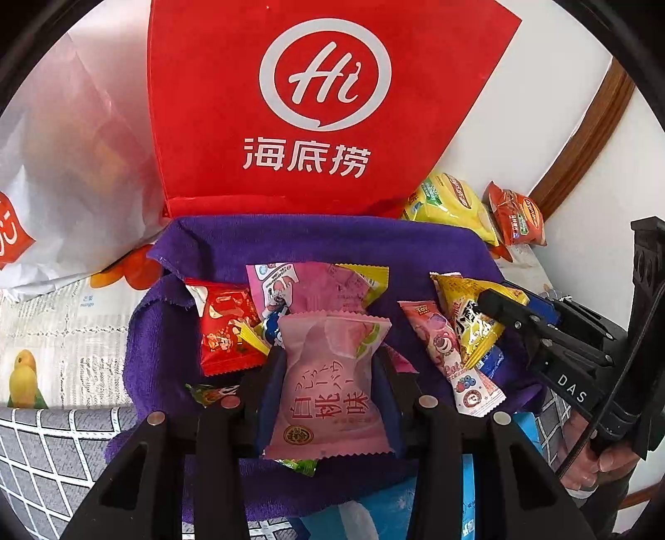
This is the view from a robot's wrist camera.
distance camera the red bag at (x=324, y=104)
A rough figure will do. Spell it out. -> Fourteen centimetres
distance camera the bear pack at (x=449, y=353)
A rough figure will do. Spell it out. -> Eighteen centimetres
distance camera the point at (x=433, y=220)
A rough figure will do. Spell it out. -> Twenty-seven centimetres
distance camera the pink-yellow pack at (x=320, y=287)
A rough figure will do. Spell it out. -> Fourteen centimetres
